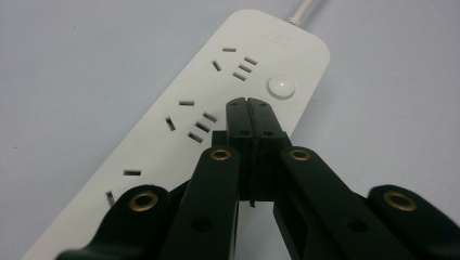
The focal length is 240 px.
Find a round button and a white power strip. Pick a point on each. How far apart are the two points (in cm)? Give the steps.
Round button: at (281, 86), depth ≈ 13.1 cm
White power strip: at (179, 130), depth ≈ 12.0 cm
Gap in the image plane ≈ 6.0 cm
Depth gap = 13.1 − 12.0 = 1.1 cm
Distance = √(gap in the image plane² + depth gap²) = √(6.0² + 1.1²) = 6.1 cm
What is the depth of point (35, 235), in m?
0.122
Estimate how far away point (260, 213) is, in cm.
13.0
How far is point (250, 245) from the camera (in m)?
0.126
